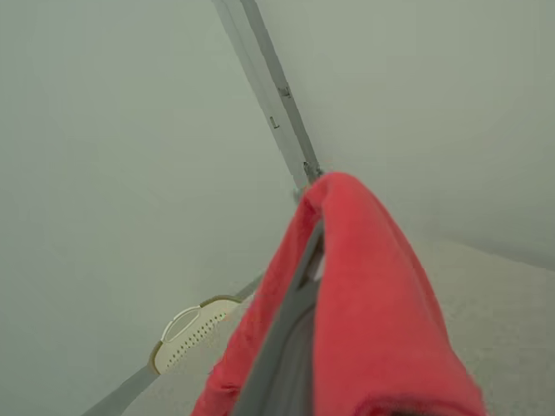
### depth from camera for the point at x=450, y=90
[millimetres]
About 691 mm.

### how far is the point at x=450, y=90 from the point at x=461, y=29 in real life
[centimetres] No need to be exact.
About 11 cm.

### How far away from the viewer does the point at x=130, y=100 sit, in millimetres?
About 814 mm.

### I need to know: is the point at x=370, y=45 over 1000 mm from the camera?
No.

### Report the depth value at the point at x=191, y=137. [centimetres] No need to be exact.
About 90 cm.

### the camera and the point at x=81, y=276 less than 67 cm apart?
No.

